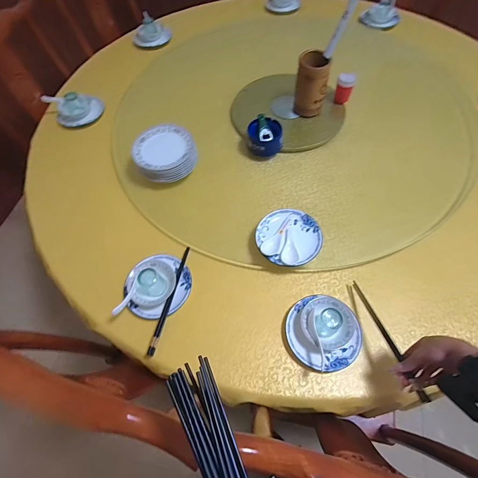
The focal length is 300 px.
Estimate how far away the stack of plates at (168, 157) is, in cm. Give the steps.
Endpoints: (131, 153), (197, 153)
Real size ≈ 19.3 cm
Size in the image = 197 - 131 = 66 px
Depth = focal length · real size / size in the image = 300 · 19.3 / 66 = 87.7 cm
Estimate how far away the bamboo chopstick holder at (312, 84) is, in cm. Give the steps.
Endpoints: (316, 49), (307, 117)
Real size ≈ 21.2 cm
Size in the image = √((316 - 307)² + (117 - 49)²) = 69 px
Depth = focal length · real size / size in the image = 300 · 21.2 / 69 = 92.2 cm
